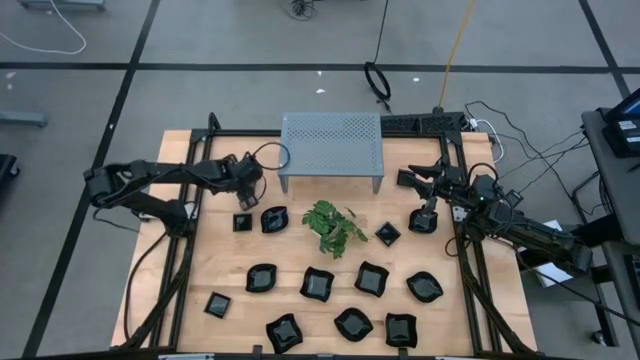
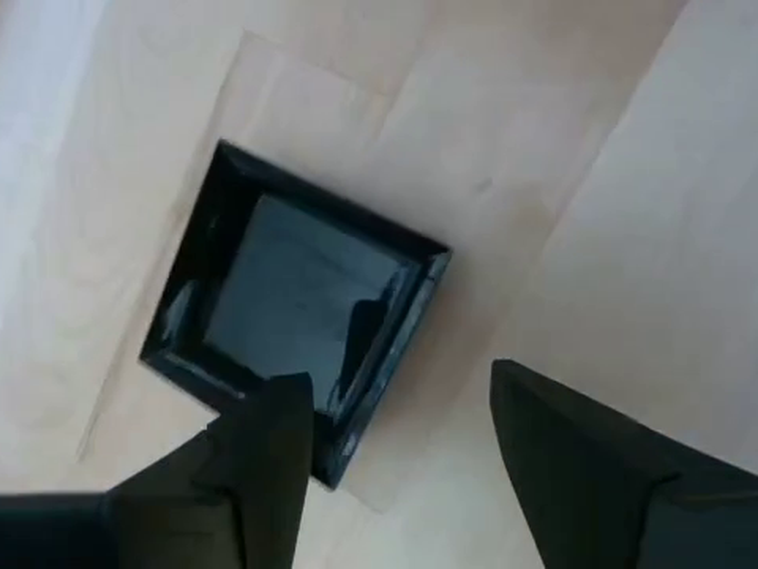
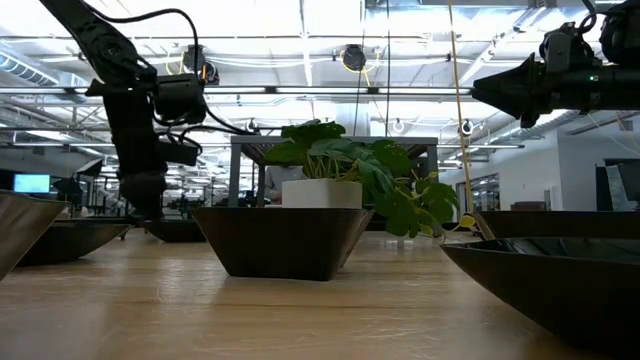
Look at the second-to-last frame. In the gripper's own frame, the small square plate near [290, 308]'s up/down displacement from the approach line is six millimetres up.
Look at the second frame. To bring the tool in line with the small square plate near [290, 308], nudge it left.
